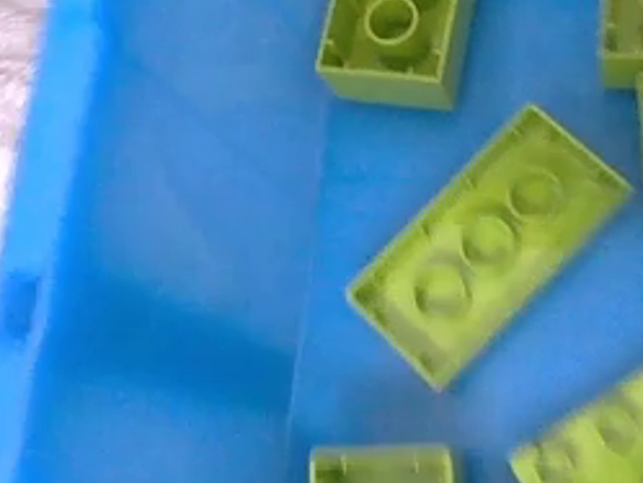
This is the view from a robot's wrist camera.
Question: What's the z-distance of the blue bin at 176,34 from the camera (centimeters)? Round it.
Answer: 19

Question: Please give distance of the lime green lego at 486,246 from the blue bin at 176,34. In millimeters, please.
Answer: 90

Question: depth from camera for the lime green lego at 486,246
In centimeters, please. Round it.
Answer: 24

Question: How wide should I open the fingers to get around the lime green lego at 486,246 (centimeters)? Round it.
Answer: 3

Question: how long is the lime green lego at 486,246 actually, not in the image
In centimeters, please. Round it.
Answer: 6

